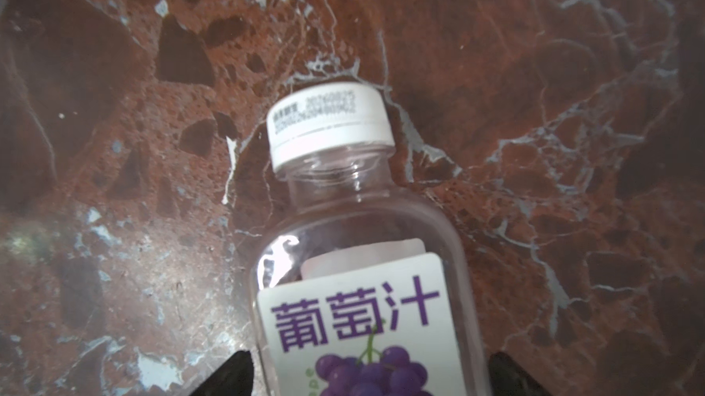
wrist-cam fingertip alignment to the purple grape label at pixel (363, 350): Right: 0.0 centimetres; up: 2.2 centimetres.
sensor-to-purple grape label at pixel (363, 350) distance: 7.4 centimetres.
